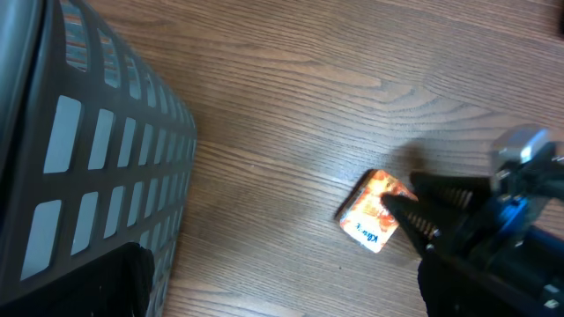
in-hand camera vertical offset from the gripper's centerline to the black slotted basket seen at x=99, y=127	Up 3.3 centimetres.
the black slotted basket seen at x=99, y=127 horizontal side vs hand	Left.
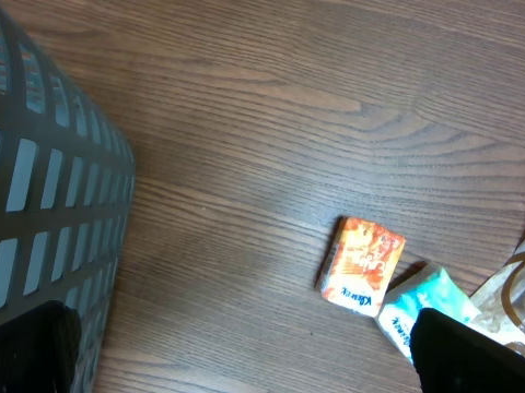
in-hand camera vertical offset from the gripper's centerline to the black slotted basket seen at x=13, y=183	Up 2.3 centimetres.
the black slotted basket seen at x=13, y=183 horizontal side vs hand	Left.
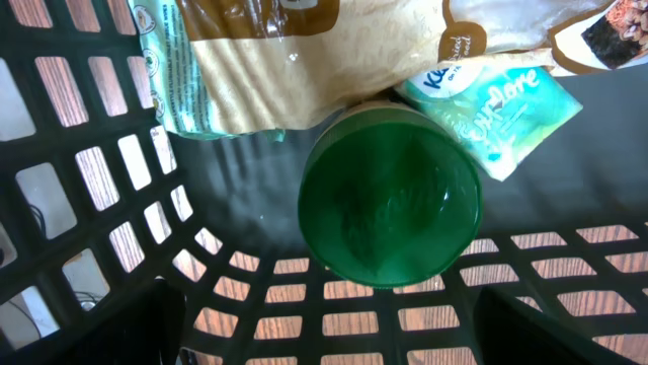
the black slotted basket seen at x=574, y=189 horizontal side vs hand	Right.
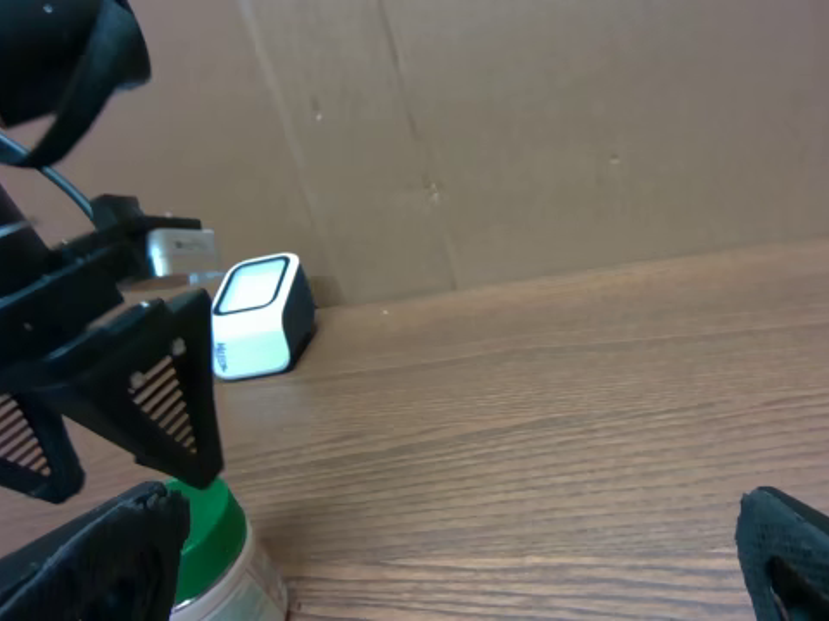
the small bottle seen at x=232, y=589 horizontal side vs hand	Left.
